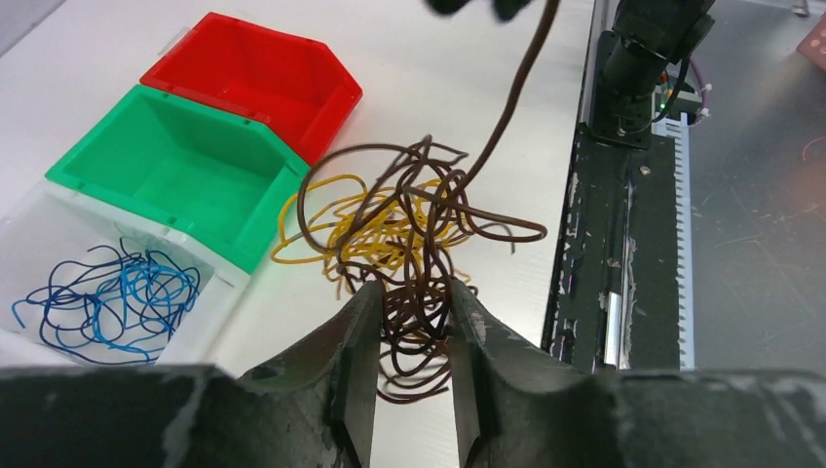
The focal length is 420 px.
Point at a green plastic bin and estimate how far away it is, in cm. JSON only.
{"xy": [187, 165], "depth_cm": 44.9}
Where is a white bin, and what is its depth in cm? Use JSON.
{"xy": [58, 223], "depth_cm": 35.7}
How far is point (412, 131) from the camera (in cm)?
48.6
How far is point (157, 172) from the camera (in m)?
0.44
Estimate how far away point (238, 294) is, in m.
0.36
